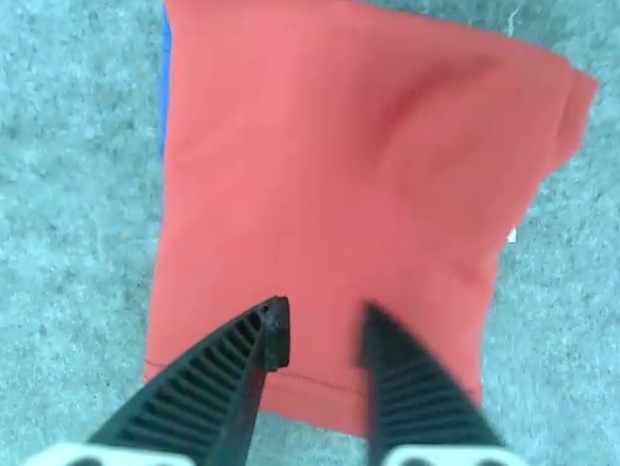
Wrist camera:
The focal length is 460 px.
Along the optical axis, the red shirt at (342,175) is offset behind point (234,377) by 7.2 cm.
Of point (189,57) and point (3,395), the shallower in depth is point (189,57).
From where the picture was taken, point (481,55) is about 15.4 cm away.
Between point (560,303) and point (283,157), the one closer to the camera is point (283,157).
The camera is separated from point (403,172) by 16.9 cm.
